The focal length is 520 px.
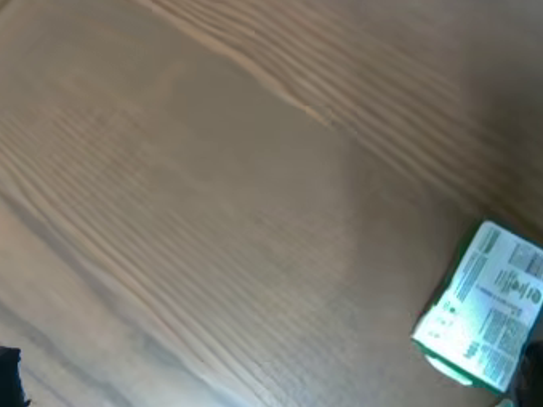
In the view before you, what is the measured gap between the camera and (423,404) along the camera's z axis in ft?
1.064

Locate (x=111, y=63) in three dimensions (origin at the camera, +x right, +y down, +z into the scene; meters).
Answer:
(-0.130, -0.114, 0.416)

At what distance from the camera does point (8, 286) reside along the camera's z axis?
374 millimetres

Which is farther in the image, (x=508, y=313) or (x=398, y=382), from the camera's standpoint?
(x=398, y=382)

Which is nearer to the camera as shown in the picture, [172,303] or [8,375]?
[8,375]

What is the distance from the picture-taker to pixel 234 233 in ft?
1.202

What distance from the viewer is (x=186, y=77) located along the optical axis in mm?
404

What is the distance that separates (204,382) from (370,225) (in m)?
0.152

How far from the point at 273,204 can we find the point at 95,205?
0.436 ft

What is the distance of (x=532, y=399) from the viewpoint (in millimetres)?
92

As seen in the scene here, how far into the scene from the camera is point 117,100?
0.406 meters

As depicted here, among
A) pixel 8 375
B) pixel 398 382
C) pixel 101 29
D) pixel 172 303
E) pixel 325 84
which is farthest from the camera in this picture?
pixel 101 29

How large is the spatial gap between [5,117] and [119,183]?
0.388ft

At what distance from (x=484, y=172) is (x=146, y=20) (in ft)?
0.946

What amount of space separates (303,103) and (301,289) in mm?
137

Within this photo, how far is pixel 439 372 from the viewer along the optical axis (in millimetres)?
328

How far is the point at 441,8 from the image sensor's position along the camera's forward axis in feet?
1.297

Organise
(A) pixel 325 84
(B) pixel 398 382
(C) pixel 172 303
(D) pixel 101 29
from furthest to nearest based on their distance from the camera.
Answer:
(D) pixel 101 29 → (A) pixel 325 84 → (C) pixel 172 303 → (B) pixel 398 382

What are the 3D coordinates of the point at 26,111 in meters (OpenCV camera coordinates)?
(-0.199, -0.075, 0.412)

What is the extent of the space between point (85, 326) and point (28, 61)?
0.226m

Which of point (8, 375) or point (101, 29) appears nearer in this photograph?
point (8, 375)

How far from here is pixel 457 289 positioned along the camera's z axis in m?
0.314

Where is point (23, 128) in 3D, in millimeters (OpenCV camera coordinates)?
(-199, -60, 408)
